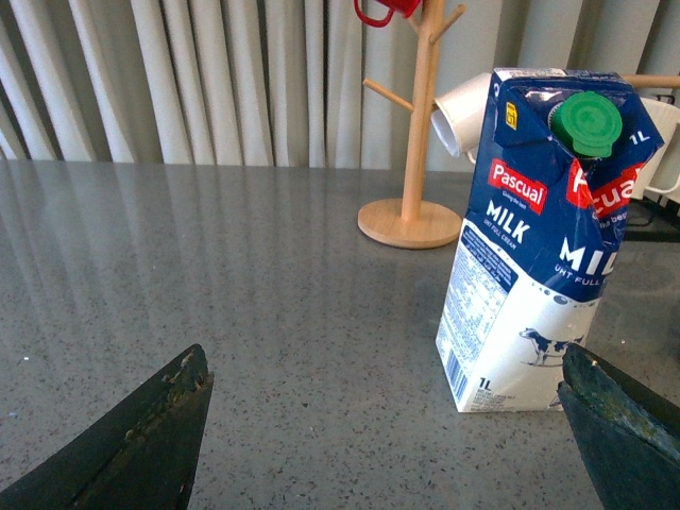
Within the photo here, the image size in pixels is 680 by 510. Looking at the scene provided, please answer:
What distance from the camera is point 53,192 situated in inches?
23.41

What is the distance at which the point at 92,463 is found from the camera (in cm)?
6.3

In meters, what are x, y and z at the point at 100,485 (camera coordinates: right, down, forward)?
(-0.035, 0.033, 0.061)

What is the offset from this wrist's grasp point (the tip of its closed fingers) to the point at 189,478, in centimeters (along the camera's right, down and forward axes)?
(-4.1, 2.5, -1.1)

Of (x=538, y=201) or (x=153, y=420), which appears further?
(x=538, y=201)

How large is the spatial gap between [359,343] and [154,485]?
0.267 meters

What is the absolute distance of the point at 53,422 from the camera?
0.261 meters

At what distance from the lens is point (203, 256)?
451 mm

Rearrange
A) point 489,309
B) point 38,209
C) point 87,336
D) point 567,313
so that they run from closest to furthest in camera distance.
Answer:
point 567,313
point 489,309
point 87,336
point 38,209

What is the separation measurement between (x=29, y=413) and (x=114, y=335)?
0.264 ft

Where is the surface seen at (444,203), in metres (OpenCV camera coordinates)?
(0.151, -0.083, 0.612)

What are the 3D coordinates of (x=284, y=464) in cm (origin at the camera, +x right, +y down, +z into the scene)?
(-3.2, 11.7, 24.2)

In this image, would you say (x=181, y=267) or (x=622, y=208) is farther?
(x=181, y=267)

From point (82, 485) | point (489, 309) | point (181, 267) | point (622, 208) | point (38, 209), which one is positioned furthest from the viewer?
point (38, 209)

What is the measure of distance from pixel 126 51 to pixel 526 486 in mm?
752

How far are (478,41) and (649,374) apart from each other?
0.498m

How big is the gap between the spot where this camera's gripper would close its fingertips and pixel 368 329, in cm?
25.5

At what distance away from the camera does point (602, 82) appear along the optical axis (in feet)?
0.707

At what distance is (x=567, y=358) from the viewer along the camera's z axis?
9.7cm

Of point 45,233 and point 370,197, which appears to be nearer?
point 45,233

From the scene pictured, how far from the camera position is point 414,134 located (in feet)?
1.512

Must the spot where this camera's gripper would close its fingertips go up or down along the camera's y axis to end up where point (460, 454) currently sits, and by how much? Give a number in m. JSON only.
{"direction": "down", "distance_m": 0.095}

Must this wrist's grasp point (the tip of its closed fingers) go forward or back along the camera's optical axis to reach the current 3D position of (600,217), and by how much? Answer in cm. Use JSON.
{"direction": "forward", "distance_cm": 9.4}

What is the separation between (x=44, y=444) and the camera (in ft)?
0.811

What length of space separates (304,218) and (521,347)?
0.360 m

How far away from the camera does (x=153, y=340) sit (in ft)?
1.085

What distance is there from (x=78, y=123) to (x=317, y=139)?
397 mm
